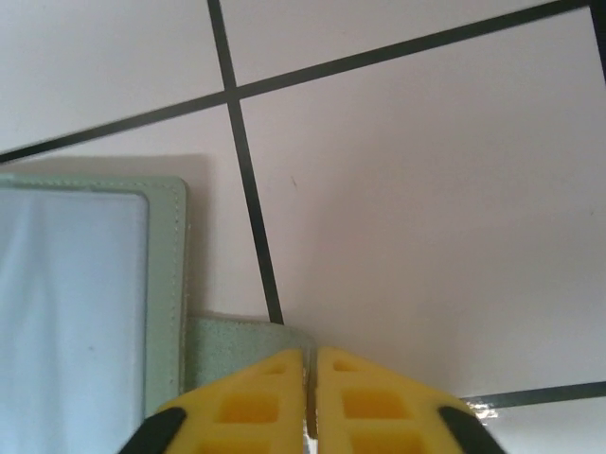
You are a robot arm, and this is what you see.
- For this image, is the camera closer to the spot at pixel [37, 288] or not, when compared with the spot at pixel [563, 183]?
A) No B) Yes
- A
- What is the direct line distance between the spot at pixel [493, 35] and the spot at pixel [563, 183]?
A) 4.4 cm B) 2.3 cm
- A
- Say whether the spot at pixel [493, 35] is located less than 5 cm from the camera that shot this.
A) No B) Yes
- A
- Judge whether the spot at pixel [138, 401] lies more than 8 cm away from the camera.
A) Yes B) No
- A
- Find the real distance, not the image one, between the spot at pixel [483, 111] and the spot at pixel [296, 342].
A) 14.8 cm B) 26.6 cm C) 8.3 cm D) 47.7 cm
- C
- Guess how far the spot at pixel [483, 111] is from the lens.
A) 7.1 cm B) 10.0 cm
- B
- What's the range from the camera to the spot at pixel [490, 279]?
A) 10.1 cm B) 4.7 cm
- A
